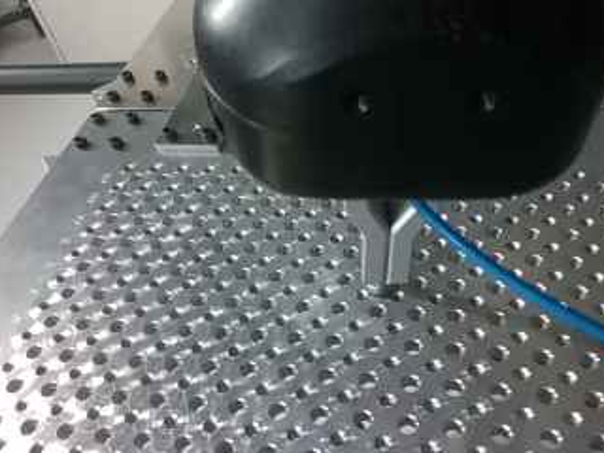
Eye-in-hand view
Q1. Which one is closer up, the spot at pixel (x=191, y=133) or the spot at pixel (x=27, y=97)?
a. the spot at pixel (x=191, y=133) b. the spot at pixel (x=27, y=97)
A1. a

Q2. Which is nearer to the camera, would you say: the spot at pixel (x=310, y=280) or the spot at pixel (x=374, y=352)?
a. the spot at pixel (x=374, y=352) b. the spot at pixel (x=310, y=280)
A2. a

Q3. From the camera, how far is the spot at pixel (x=427, y=259)?
a. 6.5 inches b. 12.4 inches c. 3.5 inches
A3. b

